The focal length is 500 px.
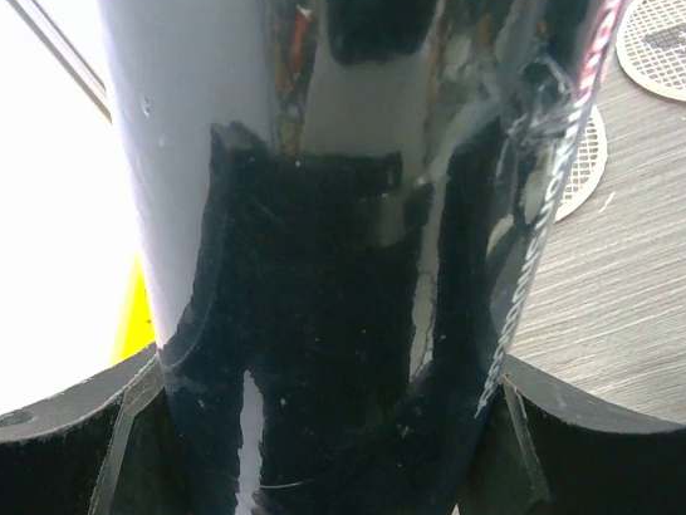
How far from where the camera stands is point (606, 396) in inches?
12.23

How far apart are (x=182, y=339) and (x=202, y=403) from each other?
0.012 m

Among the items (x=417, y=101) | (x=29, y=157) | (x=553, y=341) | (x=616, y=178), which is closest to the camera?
(x=417, y=101)

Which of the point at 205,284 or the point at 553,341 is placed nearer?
the point at 205,284

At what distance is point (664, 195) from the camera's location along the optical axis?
1.271ft

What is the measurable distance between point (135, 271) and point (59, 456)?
18.43 inches

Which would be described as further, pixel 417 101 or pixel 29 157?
pixel 29 157

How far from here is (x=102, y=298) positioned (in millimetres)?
538

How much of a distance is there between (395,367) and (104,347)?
521 millimetres

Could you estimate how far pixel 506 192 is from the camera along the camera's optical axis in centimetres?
6.1

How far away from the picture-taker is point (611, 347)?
329 mm

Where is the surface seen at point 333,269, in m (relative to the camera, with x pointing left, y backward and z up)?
(0.001, -0.061, -0.001)

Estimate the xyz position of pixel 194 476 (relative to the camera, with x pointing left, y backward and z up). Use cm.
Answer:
(2.9, -9.4, -4.3)

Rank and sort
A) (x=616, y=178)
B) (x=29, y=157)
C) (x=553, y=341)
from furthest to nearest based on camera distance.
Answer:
(x=29, y=157) → (x=616, y=178) → (x=553, y=341)

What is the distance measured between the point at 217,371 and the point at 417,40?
2.08 inches

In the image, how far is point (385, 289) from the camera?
0.206ft

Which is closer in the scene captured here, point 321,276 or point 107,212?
point 321,276

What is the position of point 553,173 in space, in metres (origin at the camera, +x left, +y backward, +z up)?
(-0.027, -0.064, 0.011)

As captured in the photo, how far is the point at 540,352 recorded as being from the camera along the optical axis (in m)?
0.345

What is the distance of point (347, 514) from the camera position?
0.084 metres

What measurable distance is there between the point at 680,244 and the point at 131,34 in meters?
0.404

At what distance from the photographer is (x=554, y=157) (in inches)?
2.46

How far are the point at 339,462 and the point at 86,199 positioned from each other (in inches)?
22.86
